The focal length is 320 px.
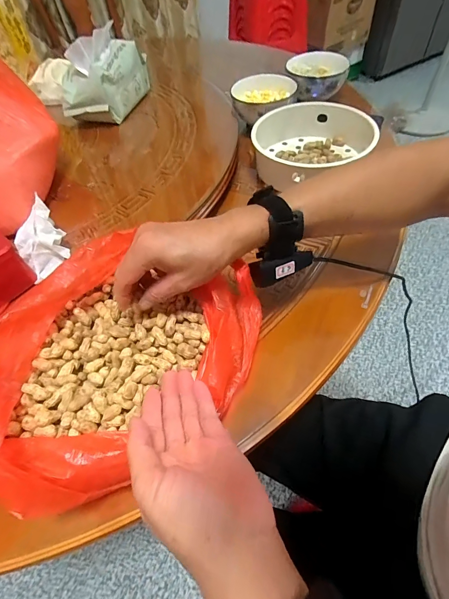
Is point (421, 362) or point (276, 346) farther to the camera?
point (421, 362)

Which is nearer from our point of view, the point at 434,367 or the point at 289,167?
the point at 289,167

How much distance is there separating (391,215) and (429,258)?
134.2cm

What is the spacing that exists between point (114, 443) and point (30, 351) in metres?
0.14

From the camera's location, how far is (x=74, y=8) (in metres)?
1.74

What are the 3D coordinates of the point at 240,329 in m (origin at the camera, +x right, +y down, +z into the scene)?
(0.018, 0.036, 0.369)

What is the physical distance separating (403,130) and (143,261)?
2.47 meters

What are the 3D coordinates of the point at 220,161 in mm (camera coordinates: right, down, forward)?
(-11, -305, 737)

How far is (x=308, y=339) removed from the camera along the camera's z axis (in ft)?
1.74

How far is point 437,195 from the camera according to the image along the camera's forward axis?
33.0 centimetres

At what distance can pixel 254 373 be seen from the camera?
0.52 m

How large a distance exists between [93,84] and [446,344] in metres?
1.38

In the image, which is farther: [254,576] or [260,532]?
[260,532]

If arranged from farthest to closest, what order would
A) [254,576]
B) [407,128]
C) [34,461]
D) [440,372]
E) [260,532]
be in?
[407,128], [440,372], [34,461], [260,532], [254,576]

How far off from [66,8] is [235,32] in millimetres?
881

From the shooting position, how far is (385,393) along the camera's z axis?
1116mm

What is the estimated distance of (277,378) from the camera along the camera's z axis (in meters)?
0.53

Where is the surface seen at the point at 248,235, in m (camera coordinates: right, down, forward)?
(0.023, -0.062, 0.321)

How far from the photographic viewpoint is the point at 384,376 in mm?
1150

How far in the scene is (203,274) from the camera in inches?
12.78

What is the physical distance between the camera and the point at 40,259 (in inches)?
17.40

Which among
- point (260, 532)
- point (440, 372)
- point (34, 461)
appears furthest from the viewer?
point (440, 372)

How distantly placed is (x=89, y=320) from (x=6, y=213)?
236 millimetres
